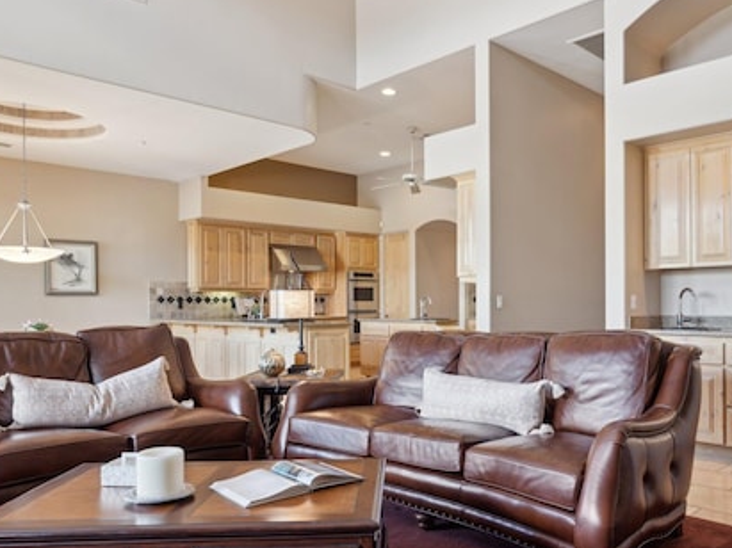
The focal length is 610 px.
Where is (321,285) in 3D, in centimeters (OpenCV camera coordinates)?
(-71, 20, 1030)

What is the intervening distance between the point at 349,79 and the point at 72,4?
2.57m

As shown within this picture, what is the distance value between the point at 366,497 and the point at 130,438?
64.1 inches

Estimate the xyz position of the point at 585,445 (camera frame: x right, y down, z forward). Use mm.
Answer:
(945, 741, 2505)

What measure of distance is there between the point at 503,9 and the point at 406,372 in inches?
132

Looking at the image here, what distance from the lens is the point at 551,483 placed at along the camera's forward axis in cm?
222

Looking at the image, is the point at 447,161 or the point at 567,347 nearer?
the point at 567,347

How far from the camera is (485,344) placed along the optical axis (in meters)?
3.37

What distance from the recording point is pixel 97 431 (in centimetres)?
322

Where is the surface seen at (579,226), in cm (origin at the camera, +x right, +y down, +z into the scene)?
(216, -47, 595)

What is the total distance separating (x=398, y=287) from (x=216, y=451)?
7135 mm

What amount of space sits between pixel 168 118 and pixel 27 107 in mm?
1483

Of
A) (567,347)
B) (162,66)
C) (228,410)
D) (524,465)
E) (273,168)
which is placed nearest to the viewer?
(524,465)

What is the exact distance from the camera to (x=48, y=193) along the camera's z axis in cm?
781

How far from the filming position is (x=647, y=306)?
4.68 m

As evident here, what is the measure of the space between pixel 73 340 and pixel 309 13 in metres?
3.99

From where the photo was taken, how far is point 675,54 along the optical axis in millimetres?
4980

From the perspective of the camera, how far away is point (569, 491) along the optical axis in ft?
7.09

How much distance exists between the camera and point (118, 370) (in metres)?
3.71

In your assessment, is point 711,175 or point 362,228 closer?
point 711,175

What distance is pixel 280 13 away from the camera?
234 inches

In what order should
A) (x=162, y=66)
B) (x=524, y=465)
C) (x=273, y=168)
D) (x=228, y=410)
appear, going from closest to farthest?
1. (x=524, y=465)
2. (x=228, y=410)
3. (x=162, y=66)
4. (x=273, y=168)

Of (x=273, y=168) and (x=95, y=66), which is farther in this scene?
(x=273, y=168)
